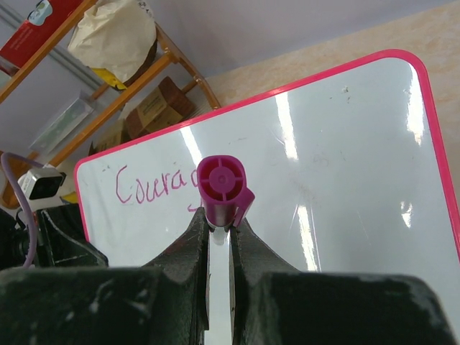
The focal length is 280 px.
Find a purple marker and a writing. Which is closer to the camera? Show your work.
Purple marker: pixel (227, 199), depth ≈ 7.4 cm
Writing: pixel (149, 190), depth ≈ 33.0 cm
Compare the depths: 7.4 < 33.0
Answer: purple marker
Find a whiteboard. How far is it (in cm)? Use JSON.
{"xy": [339, 149], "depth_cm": 22.5}
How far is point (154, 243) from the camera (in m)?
0.33
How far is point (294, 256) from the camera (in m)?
0.25
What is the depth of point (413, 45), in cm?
41.6
